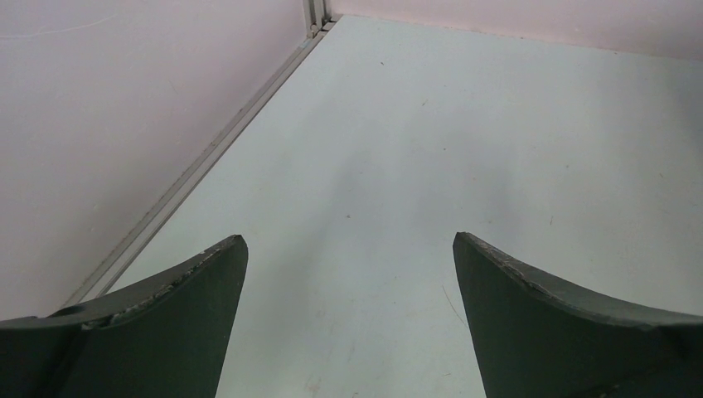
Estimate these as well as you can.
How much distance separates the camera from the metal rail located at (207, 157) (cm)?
About 38.2 cm.
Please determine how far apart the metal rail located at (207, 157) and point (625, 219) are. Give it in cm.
That's roughly 39.3 cm.
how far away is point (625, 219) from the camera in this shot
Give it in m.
Estimated at 0.285 m.
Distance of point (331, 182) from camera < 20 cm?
no
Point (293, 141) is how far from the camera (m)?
Around 0.368 m.
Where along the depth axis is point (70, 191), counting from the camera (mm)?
About 291 mm.
